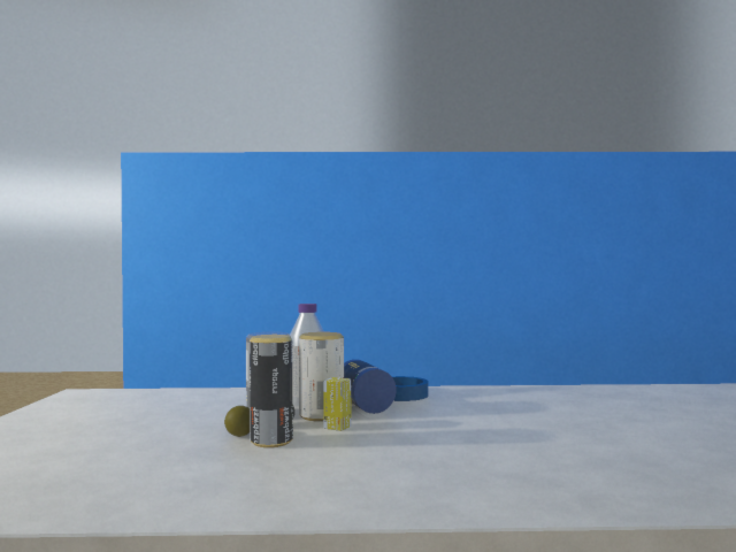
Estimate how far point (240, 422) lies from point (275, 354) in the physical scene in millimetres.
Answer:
110
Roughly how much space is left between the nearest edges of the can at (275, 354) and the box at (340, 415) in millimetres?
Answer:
60
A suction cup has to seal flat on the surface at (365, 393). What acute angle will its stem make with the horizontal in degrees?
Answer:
0
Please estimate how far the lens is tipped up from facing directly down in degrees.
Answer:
89
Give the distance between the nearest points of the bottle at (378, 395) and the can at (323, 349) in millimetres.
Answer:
14
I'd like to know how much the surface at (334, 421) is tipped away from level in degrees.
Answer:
90
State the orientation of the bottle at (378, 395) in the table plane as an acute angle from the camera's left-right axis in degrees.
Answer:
71
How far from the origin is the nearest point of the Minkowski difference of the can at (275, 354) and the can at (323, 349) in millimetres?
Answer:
80
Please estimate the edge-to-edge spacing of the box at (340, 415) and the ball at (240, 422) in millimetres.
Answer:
92
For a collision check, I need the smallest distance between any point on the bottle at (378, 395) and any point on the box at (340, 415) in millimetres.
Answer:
57
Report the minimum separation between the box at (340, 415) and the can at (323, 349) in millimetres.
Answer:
16
